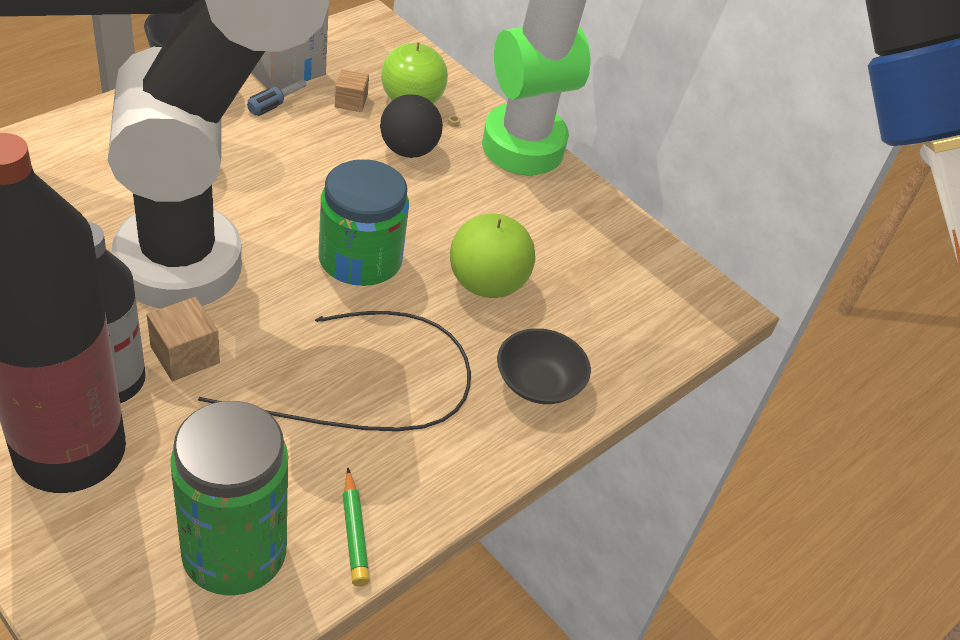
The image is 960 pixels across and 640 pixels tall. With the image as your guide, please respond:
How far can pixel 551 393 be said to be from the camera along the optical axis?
101.1 cm

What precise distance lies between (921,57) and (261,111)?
0.76m

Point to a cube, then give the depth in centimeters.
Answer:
(183, 338), 94.4 centimeters

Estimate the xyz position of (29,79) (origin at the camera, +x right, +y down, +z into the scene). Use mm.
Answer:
(-1047, -559, 2601)

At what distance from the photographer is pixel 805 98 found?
1.03 m

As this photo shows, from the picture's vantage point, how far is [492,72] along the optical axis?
1.36 meters

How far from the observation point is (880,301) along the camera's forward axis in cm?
248.7

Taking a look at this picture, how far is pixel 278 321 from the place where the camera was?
1030mm

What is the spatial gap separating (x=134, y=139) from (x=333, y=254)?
0.749 ft

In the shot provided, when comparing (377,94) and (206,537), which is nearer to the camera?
(206,537)

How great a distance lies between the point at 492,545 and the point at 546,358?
3.072 ft

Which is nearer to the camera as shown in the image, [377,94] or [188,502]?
[188,502]

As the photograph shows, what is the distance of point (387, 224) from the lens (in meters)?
1.02

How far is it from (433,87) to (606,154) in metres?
0.21

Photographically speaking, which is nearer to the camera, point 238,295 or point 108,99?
point 238,295

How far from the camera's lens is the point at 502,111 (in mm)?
1231

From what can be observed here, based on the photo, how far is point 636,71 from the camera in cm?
117.9

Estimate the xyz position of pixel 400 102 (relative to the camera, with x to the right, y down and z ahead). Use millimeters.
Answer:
(-83, -227, 1171)
